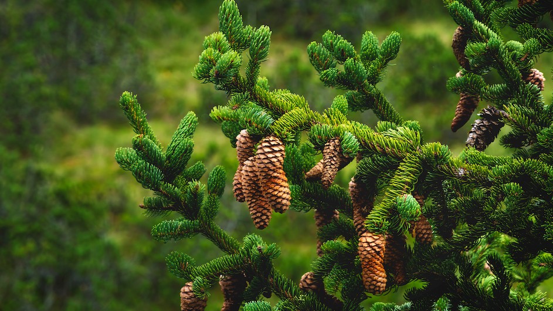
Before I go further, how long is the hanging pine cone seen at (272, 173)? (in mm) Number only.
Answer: 63
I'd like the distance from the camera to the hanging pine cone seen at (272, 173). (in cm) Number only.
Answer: 67.5
